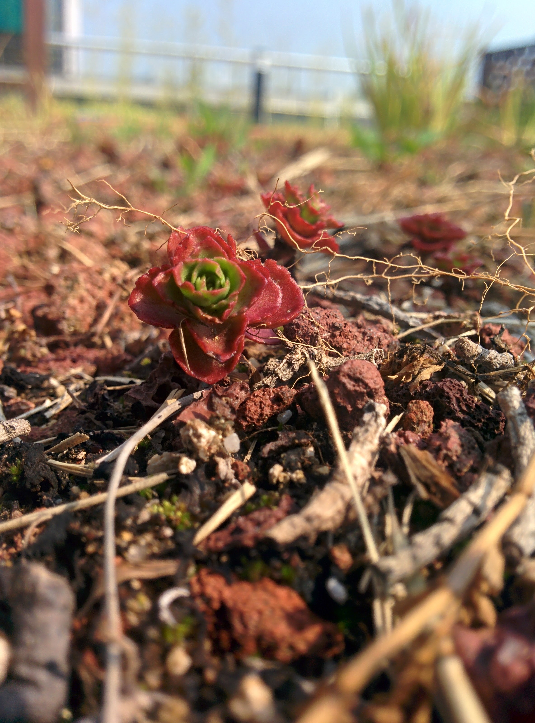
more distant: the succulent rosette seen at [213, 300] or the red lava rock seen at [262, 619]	The succulent rosette
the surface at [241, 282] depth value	11.7 centimeters
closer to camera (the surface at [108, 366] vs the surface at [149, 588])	The surface at [149, 588]
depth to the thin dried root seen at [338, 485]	10.5 centimeters
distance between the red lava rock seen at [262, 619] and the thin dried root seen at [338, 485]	2.2 centimeters
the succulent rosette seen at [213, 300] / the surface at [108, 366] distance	5.1 centimeters
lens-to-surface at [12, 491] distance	12.2 centimeters
